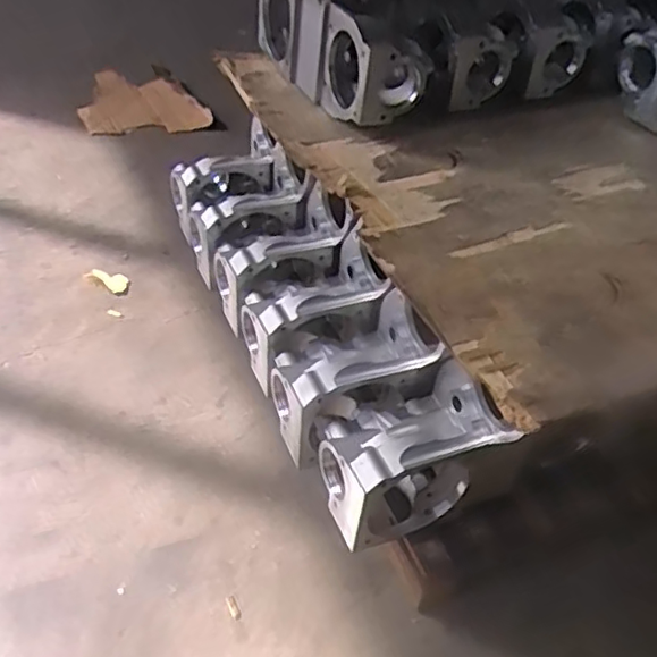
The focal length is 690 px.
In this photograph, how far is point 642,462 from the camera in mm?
1121

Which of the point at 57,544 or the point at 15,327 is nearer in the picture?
the point at 57,544

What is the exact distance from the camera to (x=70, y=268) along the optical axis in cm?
163.4

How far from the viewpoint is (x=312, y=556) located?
1.094 m

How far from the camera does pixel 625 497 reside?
43.76 inches

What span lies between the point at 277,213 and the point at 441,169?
13.83 inches

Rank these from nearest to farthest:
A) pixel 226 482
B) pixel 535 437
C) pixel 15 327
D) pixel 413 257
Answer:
pixel 413 257 < pixel 535 437 < pixel 226 482 < pixel 15 327

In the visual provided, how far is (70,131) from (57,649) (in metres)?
1.603

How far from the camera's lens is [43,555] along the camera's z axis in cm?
108.0

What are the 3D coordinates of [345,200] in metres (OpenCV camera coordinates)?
(0.027, -0.202, 1.099)

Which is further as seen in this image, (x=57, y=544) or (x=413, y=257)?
(x=57, y=544)

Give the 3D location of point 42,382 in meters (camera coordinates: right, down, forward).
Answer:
(-0.571, 0.109, 1.362)

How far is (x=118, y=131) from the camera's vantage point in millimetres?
2128

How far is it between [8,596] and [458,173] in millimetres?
966

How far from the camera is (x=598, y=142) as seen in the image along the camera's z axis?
48.30 inches

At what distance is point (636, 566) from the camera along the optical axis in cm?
109.5

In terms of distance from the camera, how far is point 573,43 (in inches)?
49.12

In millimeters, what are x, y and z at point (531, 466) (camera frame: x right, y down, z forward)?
(325, 222, 1095)

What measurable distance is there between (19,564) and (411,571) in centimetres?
61.8

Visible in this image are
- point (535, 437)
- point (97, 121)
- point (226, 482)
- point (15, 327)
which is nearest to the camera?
point (535, 437)

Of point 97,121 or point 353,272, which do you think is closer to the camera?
point 353,272

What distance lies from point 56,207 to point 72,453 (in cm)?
88.6

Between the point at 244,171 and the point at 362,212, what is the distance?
0.500 meters
